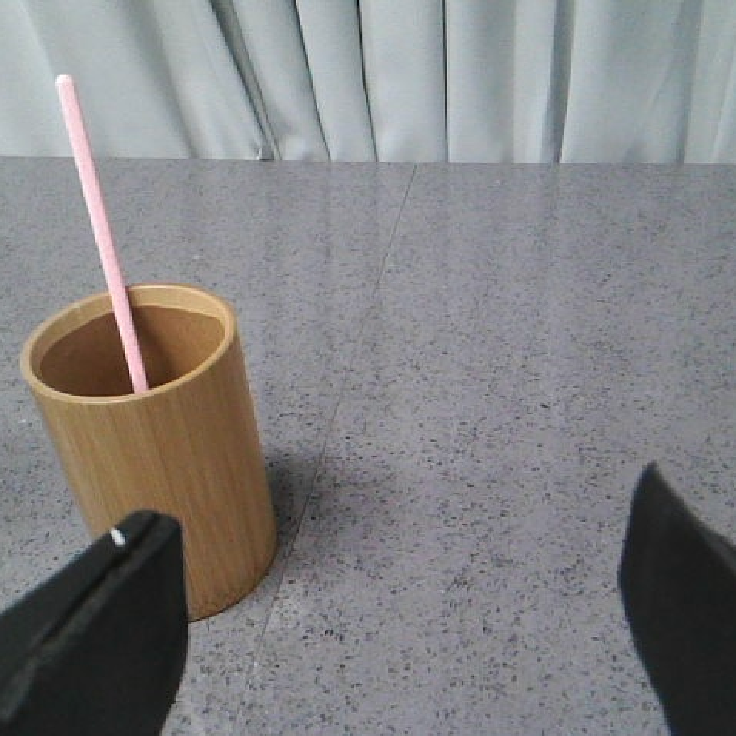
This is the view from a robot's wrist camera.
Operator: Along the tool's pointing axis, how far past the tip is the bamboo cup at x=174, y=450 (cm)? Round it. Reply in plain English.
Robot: To be level with the bamboo cup at x=174, y=450, the gripper must still advance 16 centimeters.
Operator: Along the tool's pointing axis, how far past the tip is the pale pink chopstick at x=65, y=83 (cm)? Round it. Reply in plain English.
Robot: To be level with the pale pink chopstick at x=65, y=83, the gripper must still advance 22 centimeters.
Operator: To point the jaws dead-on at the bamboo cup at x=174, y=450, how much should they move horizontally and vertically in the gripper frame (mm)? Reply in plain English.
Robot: To line the gripper up with the bamboo cup at x=174, y=450 in its own frame, it should move 83 millimeters left and 64 millimeters down.
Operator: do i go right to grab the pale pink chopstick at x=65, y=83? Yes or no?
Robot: no
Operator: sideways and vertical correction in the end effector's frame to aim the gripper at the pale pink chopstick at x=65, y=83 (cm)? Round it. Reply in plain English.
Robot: To center the pale pink chopstick at x=65, y=83 on the tool axis, the gripper moves 13 centimeters left and 6 centimeters up.
